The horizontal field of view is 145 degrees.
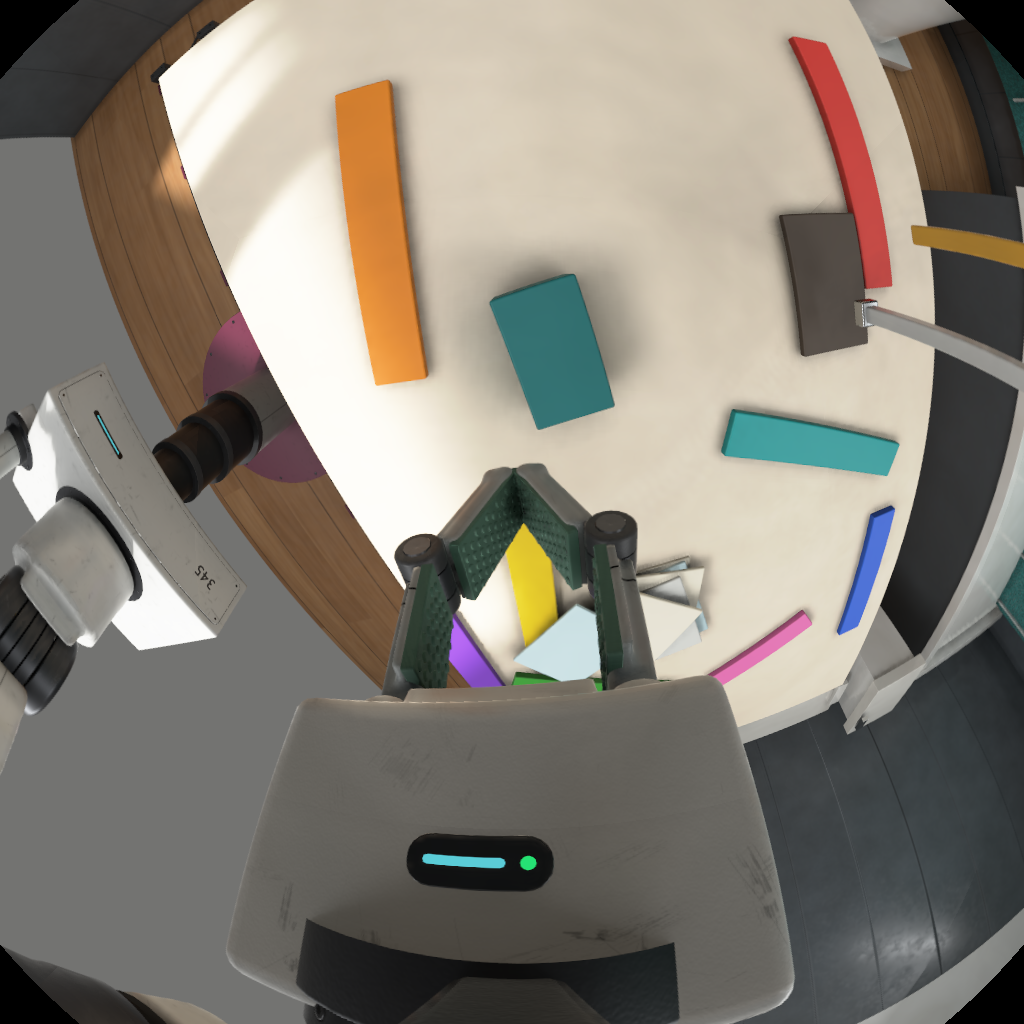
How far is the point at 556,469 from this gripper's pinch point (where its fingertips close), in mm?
212

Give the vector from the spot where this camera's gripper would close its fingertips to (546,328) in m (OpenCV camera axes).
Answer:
(0.020, -0.118, 0.090)

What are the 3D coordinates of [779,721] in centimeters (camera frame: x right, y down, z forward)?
(107.4, 84.1, 122.1)

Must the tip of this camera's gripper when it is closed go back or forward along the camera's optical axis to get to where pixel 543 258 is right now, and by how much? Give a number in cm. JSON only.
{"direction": "forward", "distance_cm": 10.4}

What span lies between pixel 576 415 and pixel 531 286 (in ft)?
0.319

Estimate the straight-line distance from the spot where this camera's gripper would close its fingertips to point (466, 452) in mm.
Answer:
208

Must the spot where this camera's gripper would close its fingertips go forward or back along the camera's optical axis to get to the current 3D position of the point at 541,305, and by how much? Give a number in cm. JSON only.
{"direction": "forward", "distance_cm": 8.2}

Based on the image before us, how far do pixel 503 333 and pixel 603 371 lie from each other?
2.89 inches

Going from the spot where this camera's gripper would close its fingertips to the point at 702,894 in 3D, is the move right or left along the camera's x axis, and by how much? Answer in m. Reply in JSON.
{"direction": "right", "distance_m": 0.020}

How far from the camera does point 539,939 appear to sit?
2.8 cm

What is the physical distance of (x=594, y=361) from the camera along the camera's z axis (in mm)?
260

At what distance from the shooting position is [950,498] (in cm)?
88.7

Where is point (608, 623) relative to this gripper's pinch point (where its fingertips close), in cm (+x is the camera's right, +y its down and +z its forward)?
(1.9, 2.9, -7.2)

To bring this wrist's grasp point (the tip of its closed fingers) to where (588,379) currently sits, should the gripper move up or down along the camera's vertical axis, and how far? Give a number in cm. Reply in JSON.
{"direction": "up", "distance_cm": 8.8}

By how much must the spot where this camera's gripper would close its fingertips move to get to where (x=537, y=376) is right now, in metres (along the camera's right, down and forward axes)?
(0.015, -0.090, 0.109)

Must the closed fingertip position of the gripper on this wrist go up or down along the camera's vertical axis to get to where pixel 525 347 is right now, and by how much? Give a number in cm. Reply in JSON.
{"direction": "up", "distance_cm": 10.7}

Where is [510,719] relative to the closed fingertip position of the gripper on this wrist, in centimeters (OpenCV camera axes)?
(-0.3, 3.5, -10.2)

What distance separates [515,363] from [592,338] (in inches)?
2.18

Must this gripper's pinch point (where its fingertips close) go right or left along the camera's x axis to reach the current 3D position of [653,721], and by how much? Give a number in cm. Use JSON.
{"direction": "right", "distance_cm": 1.8}

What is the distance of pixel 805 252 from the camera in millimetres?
226
